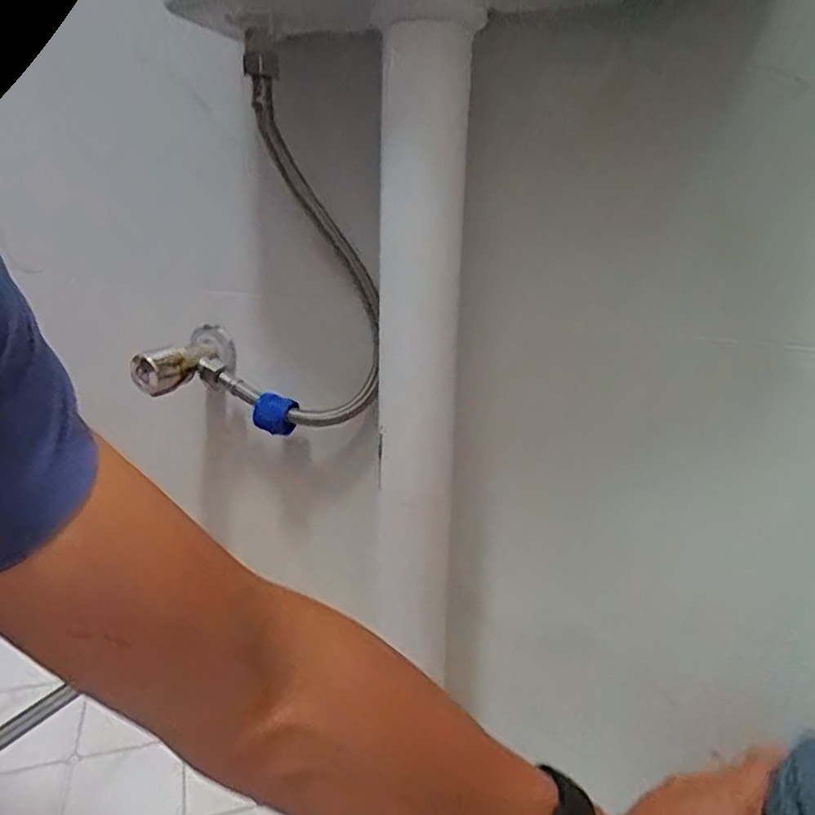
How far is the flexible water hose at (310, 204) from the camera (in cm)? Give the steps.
Edges: (260, 31), (287, 435)
Physical span ~ 29.7 cm
Apparent span = sqrt((287 - 260)**2 + (435 - 31)**2) = 405 px
Focal length ~ 630 px
Distance = focal length * physical span / apparent span = 630 * 29.7 / 405 = 46.2 cm
